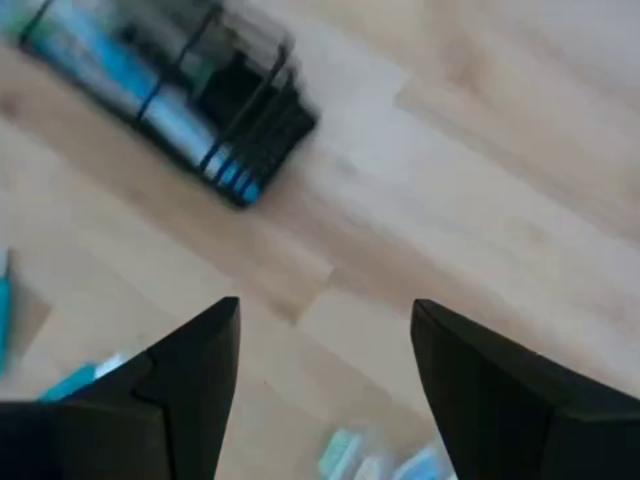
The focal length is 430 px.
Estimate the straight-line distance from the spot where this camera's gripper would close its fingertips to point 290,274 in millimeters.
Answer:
169

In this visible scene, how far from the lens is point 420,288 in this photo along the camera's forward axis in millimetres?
272

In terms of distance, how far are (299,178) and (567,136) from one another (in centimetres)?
16.4

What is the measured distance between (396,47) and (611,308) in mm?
204

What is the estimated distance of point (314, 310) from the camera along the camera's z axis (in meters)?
0.275

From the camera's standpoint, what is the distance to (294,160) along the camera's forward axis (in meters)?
0.282

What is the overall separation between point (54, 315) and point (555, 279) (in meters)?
0.327

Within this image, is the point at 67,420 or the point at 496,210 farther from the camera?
the point at 496,210

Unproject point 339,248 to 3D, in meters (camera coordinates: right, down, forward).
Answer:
(0.012, 0.006, 0.276)

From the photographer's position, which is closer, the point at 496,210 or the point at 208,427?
the point at 208,427

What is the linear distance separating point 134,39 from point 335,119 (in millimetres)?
127

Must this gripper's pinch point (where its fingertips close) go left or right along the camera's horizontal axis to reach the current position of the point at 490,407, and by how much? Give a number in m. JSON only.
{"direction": "right", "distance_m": 0.026}

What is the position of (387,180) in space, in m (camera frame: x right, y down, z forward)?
(0.042, -0.037, 0.277)

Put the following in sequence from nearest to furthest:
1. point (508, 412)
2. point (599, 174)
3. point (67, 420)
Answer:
point (67, 420)
point (508, 412)
point (599, 174)

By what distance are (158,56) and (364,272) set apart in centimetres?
17.0

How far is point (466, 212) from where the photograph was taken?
0.895ft

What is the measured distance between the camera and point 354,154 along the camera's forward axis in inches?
11.00

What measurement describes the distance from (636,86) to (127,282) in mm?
341

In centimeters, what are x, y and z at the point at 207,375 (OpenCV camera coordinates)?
(-2.0, 2.4, 7.6)

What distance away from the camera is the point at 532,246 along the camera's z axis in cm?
26.9

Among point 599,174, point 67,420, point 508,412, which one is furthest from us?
point 599,174

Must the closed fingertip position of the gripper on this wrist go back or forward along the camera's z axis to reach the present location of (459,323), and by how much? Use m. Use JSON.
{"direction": "back", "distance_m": 0.018}

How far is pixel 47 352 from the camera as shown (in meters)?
0.285

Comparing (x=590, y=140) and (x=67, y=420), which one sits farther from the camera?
(x=590, y=140)

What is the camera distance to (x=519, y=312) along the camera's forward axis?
0.267 metres

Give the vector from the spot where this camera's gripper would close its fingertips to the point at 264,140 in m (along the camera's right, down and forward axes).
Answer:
(-0.035, -0.078, 0.146)

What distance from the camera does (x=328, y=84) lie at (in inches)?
11.16
